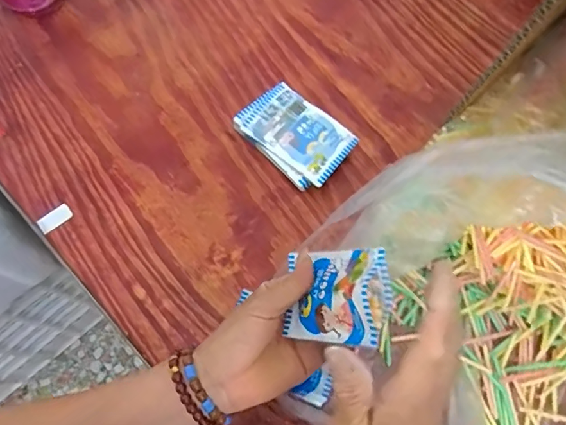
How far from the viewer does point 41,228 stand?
0.455 m

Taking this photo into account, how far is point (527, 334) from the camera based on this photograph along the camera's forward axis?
1.379ft

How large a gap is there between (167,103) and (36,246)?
0.239 meters

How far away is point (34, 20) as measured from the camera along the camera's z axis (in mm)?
537

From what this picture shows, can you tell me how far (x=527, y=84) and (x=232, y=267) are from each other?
314mm

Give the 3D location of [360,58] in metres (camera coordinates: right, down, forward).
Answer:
(0.089, -0.176, 0.525)

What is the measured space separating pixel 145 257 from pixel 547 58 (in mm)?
411

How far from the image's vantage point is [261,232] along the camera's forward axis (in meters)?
0.456

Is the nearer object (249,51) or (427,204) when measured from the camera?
(427,204)

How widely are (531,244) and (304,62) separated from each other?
300 mm

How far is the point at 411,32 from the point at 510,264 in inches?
11.63

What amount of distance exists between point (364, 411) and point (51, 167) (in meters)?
0.397

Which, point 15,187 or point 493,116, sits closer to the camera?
point 493,116

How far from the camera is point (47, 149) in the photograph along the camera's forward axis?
1.591 feet

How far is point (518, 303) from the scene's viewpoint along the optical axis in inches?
16.33

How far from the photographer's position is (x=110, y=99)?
0.507 metres

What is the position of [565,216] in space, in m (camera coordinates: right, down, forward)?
(0.198, 0.002, 0.321)

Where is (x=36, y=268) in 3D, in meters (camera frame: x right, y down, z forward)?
(-0.314, 0.072, 0.584)

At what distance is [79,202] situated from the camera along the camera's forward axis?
0.470 m

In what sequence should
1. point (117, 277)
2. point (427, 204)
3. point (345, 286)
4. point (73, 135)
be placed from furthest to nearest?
point (73, 135) > point (117, 277) > point (427, 204) > point (345, 286)

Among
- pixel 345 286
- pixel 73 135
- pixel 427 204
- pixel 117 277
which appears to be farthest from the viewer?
pixel 73 135

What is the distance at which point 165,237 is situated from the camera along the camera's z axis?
1.491 ft

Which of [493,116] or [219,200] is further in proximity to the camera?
[219,200]
